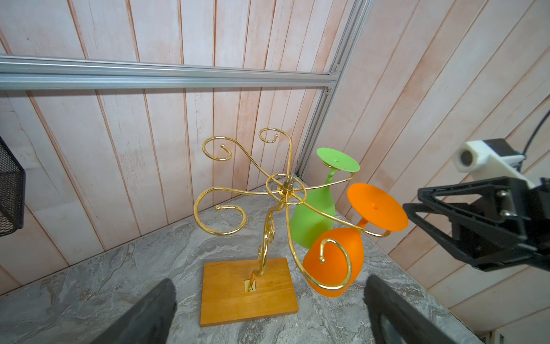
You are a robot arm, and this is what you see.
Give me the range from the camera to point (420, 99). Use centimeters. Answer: 52.5 cm.
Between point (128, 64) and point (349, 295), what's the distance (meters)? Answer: 0.658 m.
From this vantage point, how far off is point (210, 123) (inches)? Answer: 19.1 in.
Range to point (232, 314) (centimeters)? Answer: 40.4 cm.
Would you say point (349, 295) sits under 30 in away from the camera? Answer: Yes.
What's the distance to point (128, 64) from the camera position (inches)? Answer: 11.7 in.
